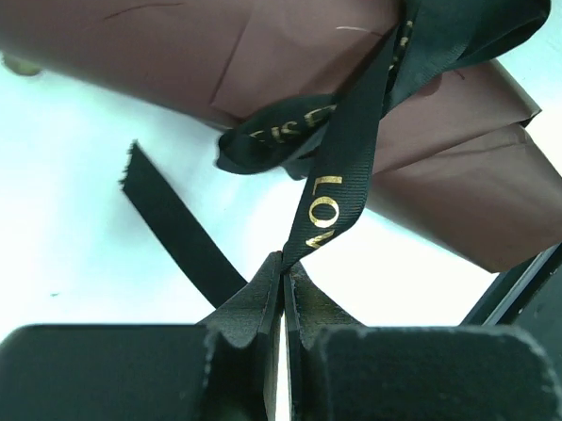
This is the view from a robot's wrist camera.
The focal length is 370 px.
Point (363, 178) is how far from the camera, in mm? 115 millimeters.
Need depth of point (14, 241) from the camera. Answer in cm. 23 centimeters.
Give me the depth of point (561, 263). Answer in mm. 282 millimeters.
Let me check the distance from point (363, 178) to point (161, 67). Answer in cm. 9 centimeters.
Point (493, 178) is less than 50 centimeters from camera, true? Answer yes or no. Yes.
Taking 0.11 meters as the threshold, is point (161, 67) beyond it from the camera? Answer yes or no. Yes.
